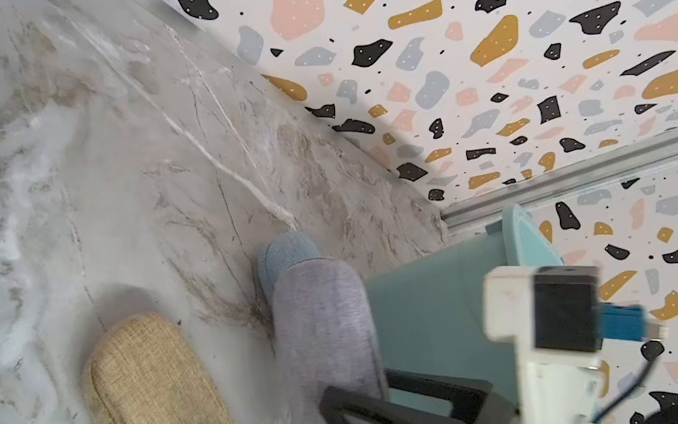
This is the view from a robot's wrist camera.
**Quick sanity check: the point at <361, 18> more than 21 centimeters out from the camera? (yes/no)**
yes

**Which of the point at <527, 199> and the point at <248, 221> is the camera farther from?**
the point at <527, 199>

**The point at <179, 187> nearer to the lens than the point at <374, 118>? (yes/no)**
yes

**How far does the point at <248, 221> sit from the point at <373, 75>?**
22.3 centimeters

**What is the distance between the camera and the point at <373, 75>?**
51.6 centimeters

**What's the distance from my viewpoint to the point at <514, 3>?**
45.4 centimeters

**How far is the point at <361, 18> to the point at <374, 118>?**
15.0 centimeters

**I'd like to know the distance between the point at <514, 3> and the point at <179, 187>.**
33.5 centimeters

